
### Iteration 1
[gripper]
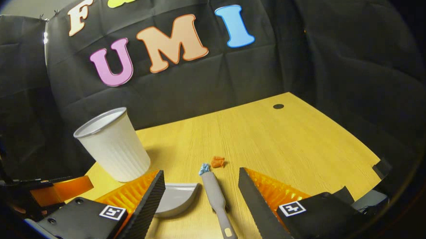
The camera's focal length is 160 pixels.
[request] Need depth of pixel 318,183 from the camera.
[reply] 255 mm
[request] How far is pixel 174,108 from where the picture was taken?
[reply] 775 mm
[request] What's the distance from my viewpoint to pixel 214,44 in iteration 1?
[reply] 651 mm
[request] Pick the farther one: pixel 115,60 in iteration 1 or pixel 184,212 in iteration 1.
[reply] pixel 115,60 in iteration 1

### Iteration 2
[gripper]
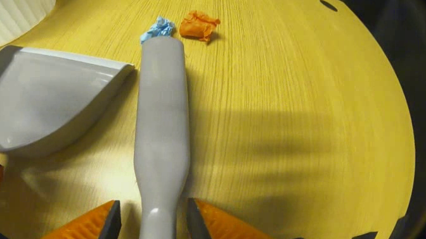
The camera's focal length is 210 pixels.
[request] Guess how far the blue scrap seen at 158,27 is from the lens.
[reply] 195 mm
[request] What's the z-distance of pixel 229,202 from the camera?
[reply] 144 mm
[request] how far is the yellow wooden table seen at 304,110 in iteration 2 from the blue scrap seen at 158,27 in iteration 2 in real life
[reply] 169 mm
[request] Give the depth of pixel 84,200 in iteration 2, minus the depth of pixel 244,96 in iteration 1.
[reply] -649 mm
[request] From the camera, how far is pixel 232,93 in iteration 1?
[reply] 761 mm
